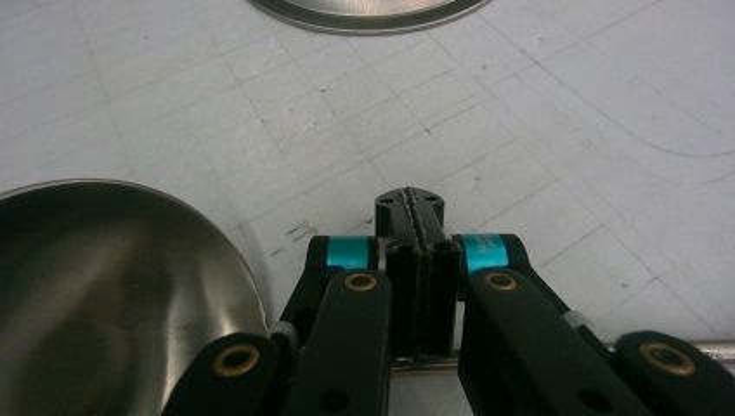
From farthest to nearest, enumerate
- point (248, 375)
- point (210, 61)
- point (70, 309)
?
1. point (210, 61)
2. point (70, 309)
3. point (248, 375)

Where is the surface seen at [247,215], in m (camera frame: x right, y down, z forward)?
(-0.038, 0.003, 0.118)

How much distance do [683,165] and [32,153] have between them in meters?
0.225

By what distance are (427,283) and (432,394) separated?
3.2cm

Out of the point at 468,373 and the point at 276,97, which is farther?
the point at 276,97

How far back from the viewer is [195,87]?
14.4 centimetres

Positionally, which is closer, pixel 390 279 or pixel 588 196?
pixel 390 279

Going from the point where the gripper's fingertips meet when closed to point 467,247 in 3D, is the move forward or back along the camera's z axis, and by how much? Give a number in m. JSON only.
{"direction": "back", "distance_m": 0.033}

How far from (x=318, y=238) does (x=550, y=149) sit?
89mm

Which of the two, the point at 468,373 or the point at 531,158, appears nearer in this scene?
the point at 468,373

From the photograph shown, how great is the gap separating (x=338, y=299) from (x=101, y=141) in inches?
4.78

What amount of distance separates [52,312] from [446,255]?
10.2cm

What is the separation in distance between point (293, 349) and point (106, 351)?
2.59 inches

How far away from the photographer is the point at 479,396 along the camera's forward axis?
6.7cm

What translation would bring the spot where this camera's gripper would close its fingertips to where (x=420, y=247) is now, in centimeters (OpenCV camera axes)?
(0.2, 0.1, -3.6)

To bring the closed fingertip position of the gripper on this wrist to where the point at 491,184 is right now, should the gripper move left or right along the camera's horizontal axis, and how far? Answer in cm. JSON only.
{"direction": "right", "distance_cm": 3.1}

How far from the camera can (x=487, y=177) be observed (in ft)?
0.404

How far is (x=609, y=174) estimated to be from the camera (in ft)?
0.402

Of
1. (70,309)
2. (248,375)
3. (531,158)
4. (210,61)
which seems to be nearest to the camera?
(248,375)

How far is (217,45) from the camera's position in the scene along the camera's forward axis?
0.155 meters

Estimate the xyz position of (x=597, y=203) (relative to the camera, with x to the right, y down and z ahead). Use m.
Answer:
(0.072, -0.001, 0.117)

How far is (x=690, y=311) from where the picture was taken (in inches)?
3.97

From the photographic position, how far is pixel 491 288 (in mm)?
66

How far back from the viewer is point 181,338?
0.330ft

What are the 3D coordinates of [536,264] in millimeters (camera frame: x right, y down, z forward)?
(49, 16, 109)

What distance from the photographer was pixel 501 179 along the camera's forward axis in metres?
0.123

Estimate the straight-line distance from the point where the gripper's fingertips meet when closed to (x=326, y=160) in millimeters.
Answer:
35
